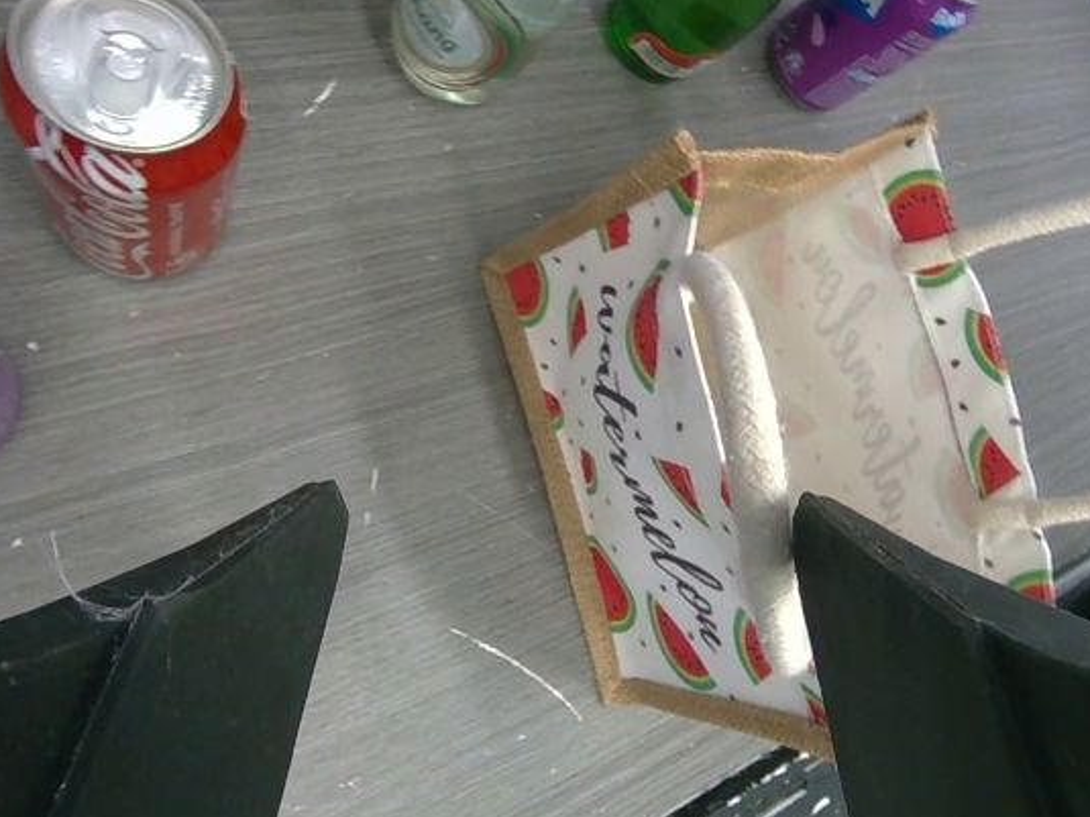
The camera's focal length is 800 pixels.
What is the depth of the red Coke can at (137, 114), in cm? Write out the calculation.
Actual size ~ 6.1 cm
Edges: (32, 161), (235, 71)
Size in pixels = sqrt((235 - 32)**2 + (161 - 71)**2) = 222 px
Distance = focal length * actual size / size in pixels = 800 * 6.1 / 222 = 22.0 cm
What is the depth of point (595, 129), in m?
0.423
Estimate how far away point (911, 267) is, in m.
0.329
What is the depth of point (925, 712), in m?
0.093
